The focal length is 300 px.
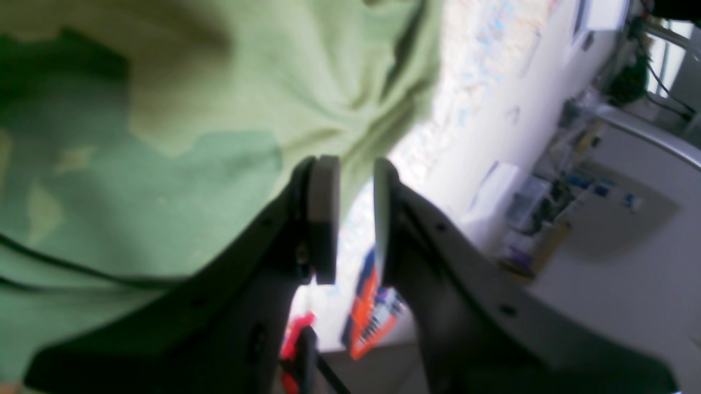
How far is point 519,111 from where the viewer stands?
1.706ft

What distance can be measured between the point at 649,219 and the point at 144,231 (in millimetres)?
2143

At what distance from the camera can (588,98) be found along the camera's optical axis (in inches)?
32.67

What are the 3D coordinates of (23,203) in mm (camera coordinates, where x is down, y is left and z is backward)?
(2, 128, -115)

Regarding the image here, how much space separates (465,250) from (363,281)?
1.060ft

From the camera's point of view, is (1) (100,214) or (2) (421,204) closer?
(2) (421,204)

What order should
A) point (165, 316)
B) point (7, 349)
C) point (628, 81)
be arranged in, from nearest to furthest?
1. point (165, 316)
2. point (7, 349)
3. point (628, 81)

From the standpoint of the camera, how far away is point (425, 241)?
0.252 ft

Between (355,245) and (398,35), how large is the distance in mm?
212

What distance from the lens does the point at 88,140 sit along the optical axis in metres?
0.120

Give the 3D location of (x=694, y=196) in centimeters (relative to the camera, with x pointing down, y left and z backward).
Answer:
(-0.8, -173.8, -148.5)

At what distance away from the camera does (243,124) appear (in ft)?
0.540

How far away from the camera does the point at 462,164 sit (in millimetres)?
450

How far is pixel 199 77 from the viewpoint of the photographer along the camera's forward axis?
13.7 cm

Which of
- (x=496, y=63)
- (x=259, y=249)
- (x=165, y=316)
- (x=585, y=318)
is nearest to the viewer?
(x=165, y=316)

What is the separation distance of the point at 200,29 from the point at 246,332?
0.126 metres

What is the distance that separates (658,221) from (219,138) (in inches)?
83.84

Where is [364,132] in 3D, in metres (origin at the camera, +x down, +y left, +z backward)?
(-0.054, -0.011, -0.250)

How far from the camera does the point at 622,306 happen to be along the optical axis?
143.2cm

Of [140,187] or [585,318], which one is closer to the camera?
[140,187]

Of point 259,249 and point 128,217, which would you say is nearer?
point 259,249

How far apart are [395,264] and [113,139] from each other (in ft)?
0.415

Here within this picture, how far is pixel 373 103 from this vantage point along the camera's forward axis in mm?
238
